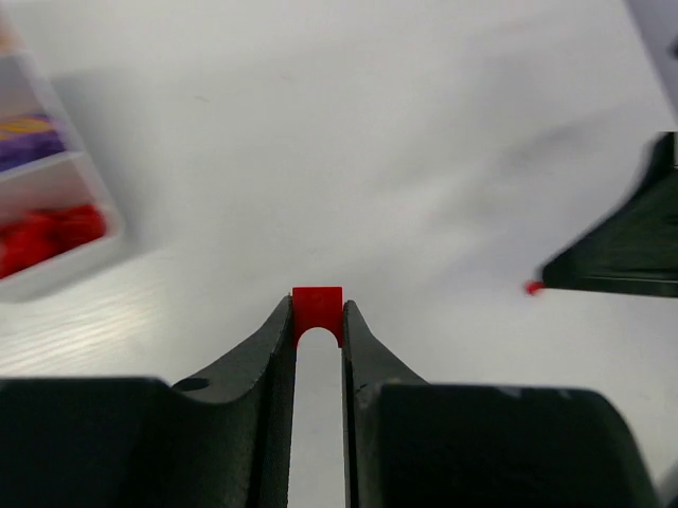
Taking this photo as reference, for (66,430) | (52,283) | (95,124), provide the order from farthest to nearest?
(95,124) > (52,283) > (66,430)

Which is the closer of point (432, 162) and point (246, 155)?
point (246, 155)

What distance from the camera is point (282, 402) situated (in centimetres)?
9.3

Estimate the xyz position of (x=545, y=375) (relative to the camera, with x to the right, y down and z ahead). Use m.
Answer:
(0.220, 0.126, 0.436)

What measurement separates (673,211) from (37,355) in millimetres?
396

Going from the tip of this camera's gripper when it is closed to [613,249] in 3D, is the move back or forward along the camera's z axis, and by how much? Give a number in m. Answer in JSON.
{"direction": "forward", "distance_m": 0.078}

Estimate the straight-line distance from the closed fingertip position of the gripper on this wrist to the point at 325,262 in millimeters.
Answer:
218

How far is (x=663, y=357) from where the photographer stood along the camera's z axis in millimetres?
507

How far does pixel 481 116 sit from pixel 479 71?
56 millimetres

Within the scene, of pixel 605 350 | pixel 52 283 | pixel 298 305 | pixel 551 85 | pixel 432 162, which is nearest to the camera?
pixel 298 305

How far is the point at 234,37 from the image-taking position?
368mm

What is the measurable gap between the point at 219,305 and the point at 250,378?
26.5 cm

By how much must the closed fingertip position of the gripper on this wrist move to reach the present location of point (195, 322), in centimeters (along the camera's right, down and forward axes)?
(-10.5, 3.4, 17.3)

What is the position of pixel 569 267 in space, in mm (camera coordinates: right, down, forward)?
(135, 6, 240)

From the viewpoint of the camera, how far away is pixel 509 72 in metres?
0.482

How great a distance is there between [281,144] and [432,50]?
211mm

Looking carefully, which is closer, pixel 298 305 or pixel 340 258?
pixel 298 305

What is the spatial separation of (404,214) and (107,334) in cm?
27.3

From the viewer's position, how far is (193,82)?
349 millimetres

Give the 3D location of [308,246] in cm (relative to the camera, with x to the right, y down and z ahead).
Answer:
(-2.5, -0.9, 36.4)

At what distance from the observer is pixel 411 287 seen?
395mm

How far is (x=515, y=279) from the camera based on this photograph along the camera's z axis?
44.0 centimetres

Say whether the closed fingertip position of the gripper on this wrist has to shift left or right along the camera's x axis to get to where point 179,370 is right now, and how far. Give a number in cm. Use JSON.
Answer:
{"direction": "left", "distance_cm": 11.4}

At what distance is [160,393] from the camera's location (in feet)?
0.127

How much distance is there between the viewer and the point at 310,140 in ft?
1.245

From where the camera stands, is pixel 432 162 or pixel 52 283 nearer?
pixel 52 283

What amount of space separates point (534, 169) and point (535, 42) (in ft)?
0.551
